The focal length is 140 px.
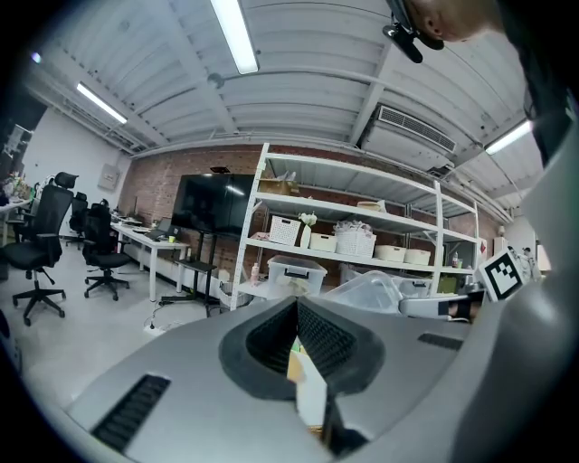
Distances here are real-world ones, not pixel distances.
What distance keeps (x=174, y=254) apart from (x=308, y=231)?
1800 millimetres

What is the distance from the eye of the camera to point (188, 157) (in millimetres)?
2054

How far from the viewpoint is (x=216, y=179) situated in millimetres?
1451

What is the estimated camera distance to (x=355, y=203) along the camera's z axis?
178.2 cm

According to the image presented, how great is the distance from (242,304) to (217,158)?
2.272m

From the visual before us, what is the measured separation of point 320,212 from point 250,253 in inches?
41.18

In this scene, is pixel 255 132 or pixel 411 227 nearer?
pixel 411 227

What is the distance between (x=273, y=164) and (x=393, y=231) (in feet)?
6.041

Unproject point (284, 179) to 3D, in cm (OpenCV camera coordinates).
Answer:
(-7.7, -50.2, 126.6)

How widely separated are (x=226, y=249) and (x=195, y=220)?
57.4 centimetres

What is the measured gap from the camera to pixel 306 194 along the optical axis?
72.07 inches

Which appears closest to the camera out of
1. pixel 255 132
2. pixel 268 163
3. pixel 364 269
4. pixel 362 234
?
pixel 362 234

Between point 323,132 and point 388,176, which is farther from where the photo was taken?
point 323,132

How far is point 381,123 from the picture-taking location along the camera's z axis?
1248 mm

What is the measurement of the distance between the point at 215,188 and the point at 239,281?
43.12 inches

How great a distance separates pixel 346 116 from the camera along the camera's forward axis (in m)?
1.529

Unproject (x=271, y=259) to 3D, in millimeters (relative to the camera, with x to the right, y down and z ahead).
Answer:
(-164, 228, 1063)

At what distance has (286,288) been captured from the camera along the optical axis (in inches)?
38.25

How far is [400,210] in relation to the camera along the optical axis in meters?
1.735

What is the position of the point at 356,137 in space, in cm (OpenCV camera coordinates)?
(95.0, -138.6, 167.7)

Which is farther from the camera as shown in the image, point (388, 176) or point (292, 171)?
point (292, 171)

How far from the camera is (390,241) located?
1.703 metres

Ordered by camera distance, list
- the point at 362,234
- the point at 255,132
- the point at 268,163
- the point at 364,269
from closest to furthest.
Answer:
the point at 362,234 → the point at 268,163 → the point at 364,269 → the point at 255,132
